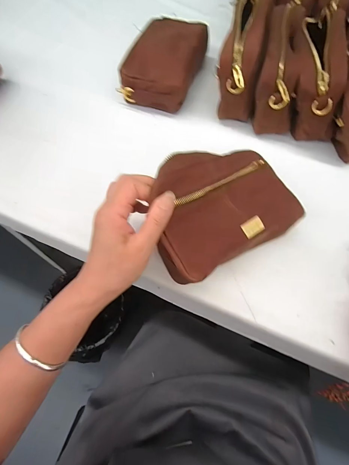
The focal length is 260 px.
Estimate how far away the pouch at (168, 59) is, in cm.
45.9
